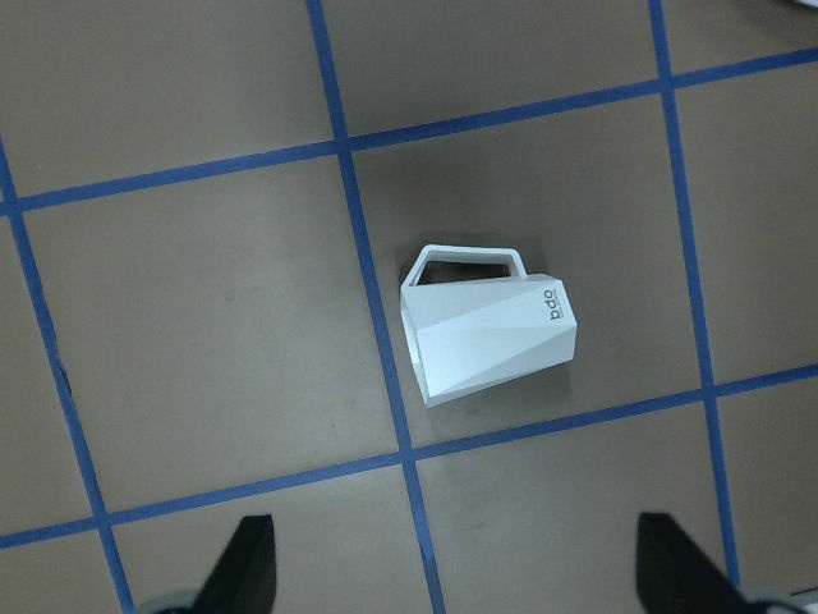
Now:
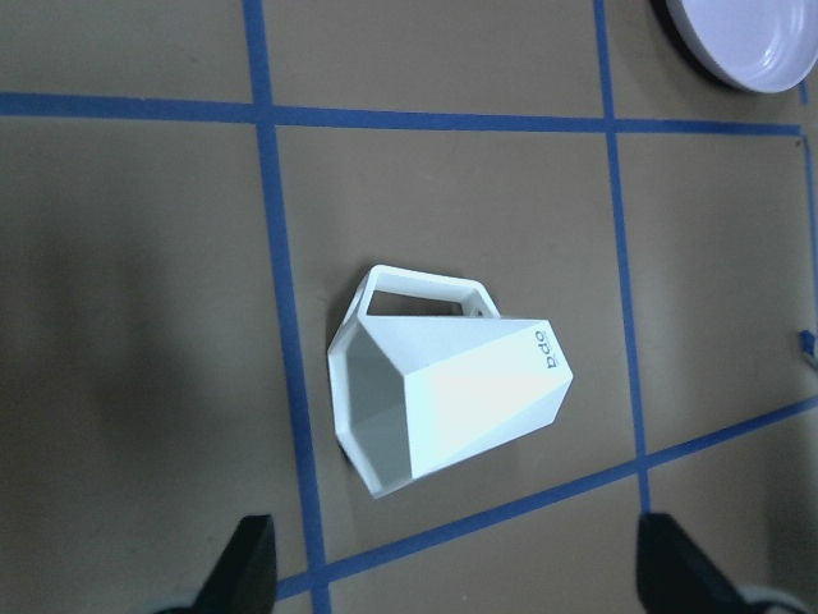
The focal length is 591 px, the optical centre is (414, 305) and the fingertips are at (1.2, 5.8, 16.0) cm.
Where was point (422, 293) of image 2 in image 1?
[471, 260]
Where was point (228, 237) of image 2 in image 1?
[327, 235]
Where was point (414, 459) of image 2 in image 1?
[429, 387]
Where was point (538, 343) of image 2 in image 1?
[546, 300]
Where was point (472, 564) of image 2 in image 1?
[529, 460]
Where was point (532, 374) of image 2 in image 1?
[535, 324]
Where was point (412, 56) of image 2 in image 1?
[457, 71]
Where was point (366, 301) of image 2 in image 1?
[415, 273]
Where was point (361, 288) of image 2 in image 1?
[416, 262]
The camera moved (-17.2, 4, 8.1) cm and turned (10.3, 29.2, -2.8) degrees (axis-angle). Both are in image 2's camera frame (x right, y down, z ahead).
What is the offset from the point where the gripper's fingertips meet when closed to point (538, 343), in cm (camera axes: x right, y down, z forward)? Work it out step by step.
In image 1: (546, 300)
Lens distortion: small
With the camera's turn undone = (546, 300) rotated by (-10.3, -29.2, 2.8) degrees = (234, 410)
Shift in x = 234 − 538 = -304 px
Pixels from centre = 234 − 414 = -180 px
Depth = (focal length × move right − pixels from centre × move ahead) / shift = (591 × (-17.2) − (-180) × 8.1) / (-304) = (-10165.2 − (-1458)) / (-304) = -8707.2 / (-304) = 28.6 cm
Right of the camera = (x − centre x) × depth / focal length = (538 − 414) × 28.6 / 591 = 6.0 cm
Down from the camera = (y − centre y) × depth / focal length = (343 − 305) × 28.6 / 591 = 1.8 cm
From the fingertips = (right, down, depth) − fingertips = (6.0, 1.8, 28.6) − (1.2, 5.8, 16.0) = (4.8, -4.0, 12.6) cm
If I closed now, would that point be between the fingertips? no
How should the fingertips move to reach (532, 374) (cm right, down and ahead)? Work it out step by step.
In image 1: (535, 324)
Lens distortion: small
With the camera's turn undone = (535, 324) rotated by (-10.3, -29.2, 2.8) degrees = (221, 435)
Shift in x = 221 − 532 = -311 px
Pixels from centre = 221 − 414 = -193 px
Depth = (focal length × move right − pixels from centre × move ahead) / shift = (591 × (-17.2) − (-193) × 8.1) / (-311) = (-10165.2 − (-1563.3)) / (-311) = -8601.9 / (-311) = 27.7 cm
Right of the camera = (x − centre x) × depth / focal length = (532 − 414) × 27.7 / 591 = 5.5 cm
Down from the camera = (y − centre y) × depth / focal length = (374 − 305) × 27.7 / 591 = 3.2 cm
From the fingertips = (right, down, depth) − fingertips = (5.5, 3.2, 27.7) − (1.2, 5.8, 16.0) = (4.3, -2.6, 11.7) cm
If I closed now, would that point be between the fingertips? no
